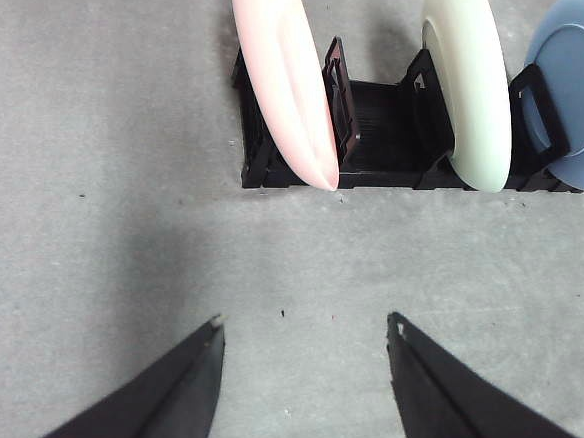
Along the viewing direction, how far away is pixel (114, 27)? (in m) 0.424 m
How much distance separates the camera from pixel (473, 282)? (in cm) 42.8 cm
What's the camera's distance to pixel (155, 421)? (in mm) 80 mm
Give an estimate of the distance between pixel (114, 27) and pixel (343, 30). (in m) 0.239 m
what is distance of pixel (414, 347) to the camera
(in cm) 9.9 cm
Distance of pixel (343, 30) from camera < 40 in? Yes
